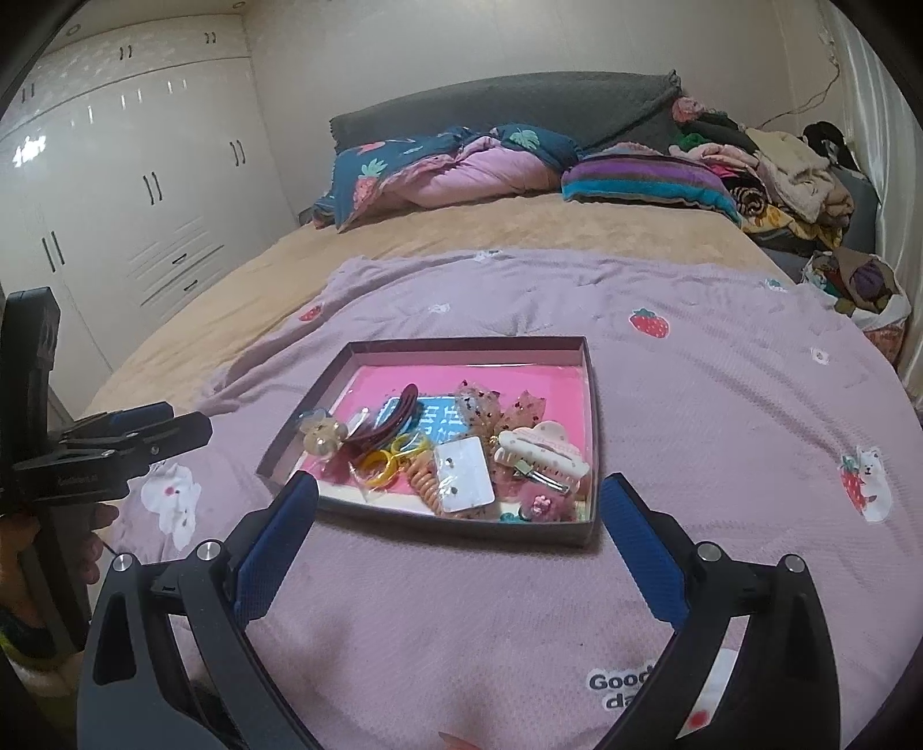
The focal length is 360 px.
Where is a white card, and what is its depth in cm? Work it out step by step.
Pixel: (462, 475)
Edges: (439, 480), (486, 469)
Span in pixels = √((486 − 439)² + (480 − 469)²) = 48 px
Real span ≈ 3.9 cm
Depth = focal length × real span ÷ span in pixels = 360 × 3.9 ÷ 48 = 29.2 cm
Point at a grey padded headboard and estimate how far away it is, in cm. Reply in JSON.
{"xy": [600, 110], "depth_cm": 138.6}
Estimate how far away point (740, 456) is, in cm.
24.3
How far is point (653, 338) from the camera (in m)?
0.399
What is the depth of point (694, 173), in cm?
83.1
